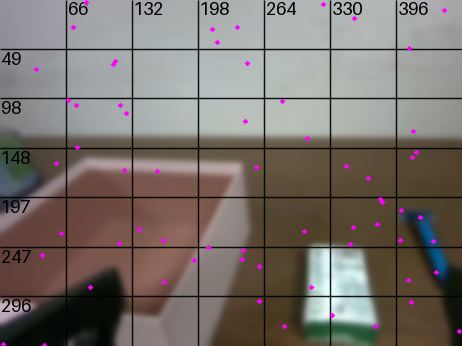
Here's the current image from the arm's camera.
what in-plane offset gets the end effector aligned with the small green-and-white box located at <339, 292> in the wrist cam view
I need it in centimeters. right: 5.3 centimetres, down: 13.3 centimetres
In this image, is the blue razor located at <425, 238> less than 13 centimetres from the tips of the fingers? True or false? false
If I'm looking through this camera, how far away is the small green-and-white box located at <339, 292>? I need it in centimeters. 26.4 centimetres
